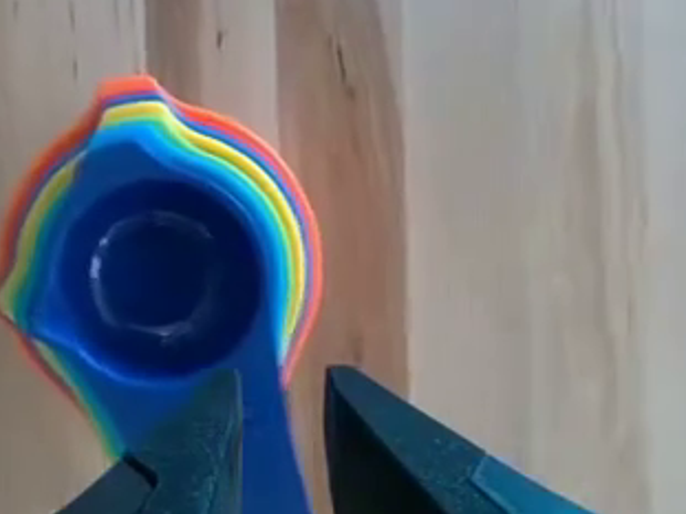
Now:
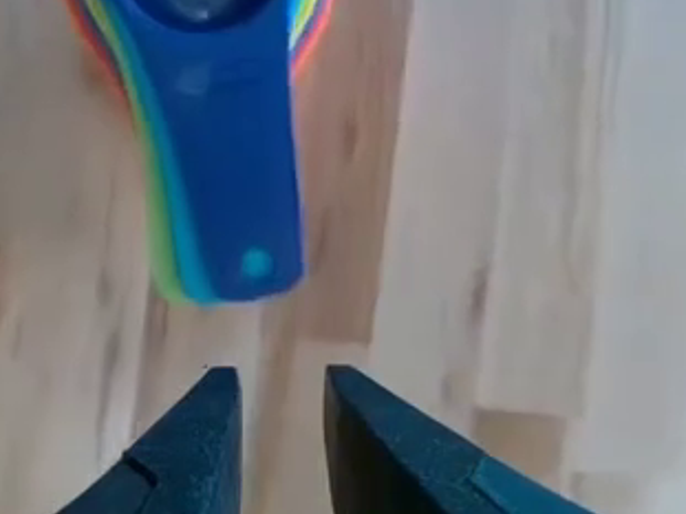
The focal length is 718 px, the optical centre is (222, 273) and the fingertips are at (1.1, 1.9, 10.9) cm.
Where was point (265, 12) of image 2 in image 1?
[246, 343]
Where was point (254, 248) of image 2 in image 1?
out of view
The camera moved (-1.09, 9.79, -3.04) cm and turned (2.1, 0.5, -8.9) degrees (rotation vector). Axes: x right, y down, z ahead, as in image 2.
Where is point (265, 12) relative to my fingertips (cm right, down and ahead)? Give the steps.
Same point in image 1: (246, 343)
Lens distortion: small
Without the rotation = (246, 343) rotated by (-2.1, -0.5, 8.9) degrees = (227, 372)
Disparity in y = 372 − 12 = 360 px
Pixels from centre = 372 − 273 = 99 px
Depth = (focal length × move down − pixels from centre × move ahead) ÷ disparity = (718 × 9.79 − 99 × (-3.04)) ÷ 360 = (7029.22 − (-300.96)) ÷ 360 = 7330.18 ÷ 360 = 20.4 cm
Right of the camera = (x − centre x) × depth ÷ focal length = (265 − 222) × 20.4 ÷ 718 = 1.2 cm
Down from the camera = (y − centre y) × depth ÷ focal length = (12 − 273) × 20.4 ÷ 718 = -7.4 cm
Offset = (right, down, depth) − fingertips = (1.2, -7.4, 20.4) − (1.1, 1.9, 10.9) = (0.1, -9.3, 9.5) cm
Between the fingers? no
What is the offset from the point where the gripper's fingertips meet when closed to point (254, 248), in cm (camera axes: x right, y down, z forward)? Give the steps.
Same point in image 1: out of view, so can't triangulate
Depth by eye ≈ 21.5 cm
Right of the camera = (x − centre x) × depth ÷ focal length = (254 − 222) × 21.5 ÷ 718 = 1.0 cm
Down from the camera = (y − centre y) × depth ÷ focal length = (248 − 273) × 21.5 ÷ 718 = -0.7 cm
Offset = (right, down, depth) − fingertips = (1.0, -0.7, 21.5) − (1.1, 1.9, 10.9) = (-0.1, -2.6, 10.6) cm
Between the fingers? no
